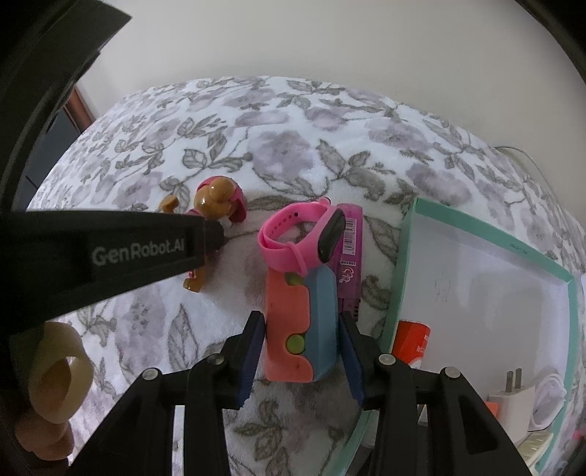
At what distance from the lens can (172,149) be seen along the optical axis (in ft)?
0.725

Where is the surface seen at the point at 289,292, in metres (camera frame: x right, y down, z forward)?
(-0.004, 0.018, 0.116)

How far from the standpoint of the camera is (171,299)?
5.70 inches

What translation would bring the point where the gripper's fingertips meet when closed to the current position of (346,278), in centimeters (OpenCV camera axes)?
(2.9, -2.4, 0.6)

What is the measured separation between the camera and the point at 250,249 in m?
0.157

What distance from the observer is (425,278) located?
5.41 inches

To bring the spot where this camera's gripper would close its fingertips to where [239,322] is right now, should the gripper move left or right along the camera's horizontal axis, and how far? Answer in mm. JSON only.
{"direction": "left", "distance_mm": 38}

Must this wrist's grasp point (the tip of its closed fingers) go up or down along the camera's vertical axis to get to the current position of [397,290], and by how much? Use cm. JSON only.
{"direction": "up", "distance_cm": 1.8}

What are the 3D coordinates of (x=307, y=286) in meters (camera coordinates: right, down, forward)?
(0.005, 0.015, 0.116)

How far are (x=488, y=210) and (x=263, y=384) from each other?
0.811ft

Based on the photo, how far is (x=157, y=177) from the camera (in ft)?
0.662

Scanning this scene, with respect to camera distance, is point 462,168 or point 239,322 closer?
point 239,322

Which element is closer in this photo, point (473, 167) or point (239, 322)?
point (239, 322)

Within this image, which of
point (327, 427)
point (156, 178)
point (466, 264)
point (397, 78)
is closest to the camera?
point (327, 427)

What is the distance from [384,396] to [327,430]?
2.87 inches

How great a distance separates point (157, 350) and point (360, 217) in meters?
0.173

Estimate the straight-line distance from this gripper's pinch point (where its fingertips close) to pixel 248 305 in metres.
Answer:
0.035

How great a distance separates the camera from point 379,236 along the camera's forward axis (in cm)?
15.6

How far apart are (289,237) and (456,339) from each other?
0.458ft

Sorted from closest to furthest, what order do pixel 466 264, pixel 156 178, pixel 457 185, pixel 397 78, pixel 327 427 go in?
pixel 327 427 < pixel 466 264 < pixel 457 185 < pixel 156 178 < pixel 397 78

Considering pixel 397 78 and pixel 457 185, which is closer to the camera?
pixel 457 185

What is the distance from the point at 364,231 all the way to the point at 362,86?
0.276 m

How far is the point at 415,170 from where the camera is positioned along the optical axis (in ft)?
0.594

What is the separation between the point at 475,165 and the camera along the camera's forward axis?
0.611ft

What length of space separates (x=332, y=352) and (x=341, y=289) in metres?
0.040

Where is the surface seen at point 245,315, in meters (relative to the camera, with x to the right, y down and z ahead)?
(-0.033, 0.037, 0.138)

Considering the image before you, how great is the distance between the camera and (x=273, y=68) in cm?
29.7
